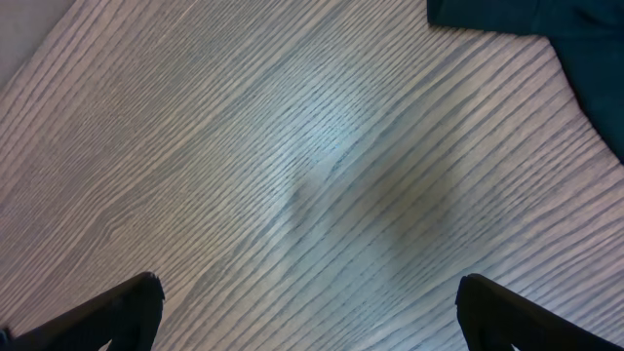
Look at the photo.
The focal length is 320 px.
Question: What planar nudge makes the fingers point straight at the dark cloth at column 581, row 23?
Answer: 180 mm right, 75 mm up

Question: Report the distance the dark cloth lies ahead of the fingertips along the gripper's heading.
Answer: Around 160 mm

